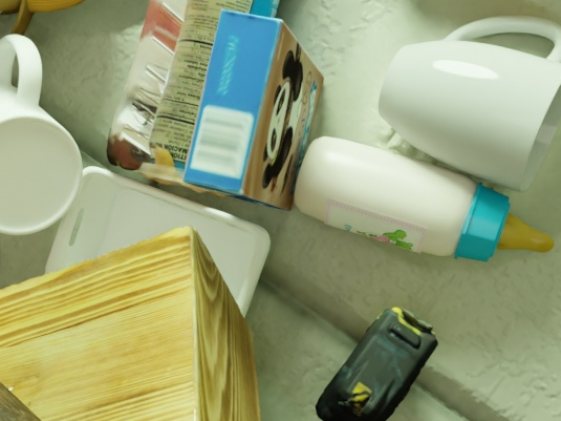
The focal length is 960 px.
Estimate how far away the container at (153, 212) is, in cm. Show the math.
Opposite edges: (63, 218), (256, 288)
True size ≈ 12.9 cm
Size in the image = √((256 − 63)² + (288 − 218)²) = 205 px
Distance = focal length × true size / size in the image = 960 × 12.9 / 205 = 60.4 cm
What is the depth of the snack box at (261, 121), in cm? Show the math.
Opposite edges: (279, 19), (236, 196)
True size ≈ 10.1 cm
Size in the image = √((279 − 236)² + (196 − 19)²) = 182 px
Distance = focal length × true size / size in the image = 960 × 10.1 / 182 = 53.3 cm
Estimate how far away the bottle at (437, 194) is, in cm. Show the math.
Opposite edges: (299, 169), (551, 248)
True size ≈ 15.2 cm
Size in the image = √((551 − 299)² + (248 − 169)²) = 264 px
Distance = focal length × true size / size in the image = 960 × 15.2 / 264 = 55.3 cm
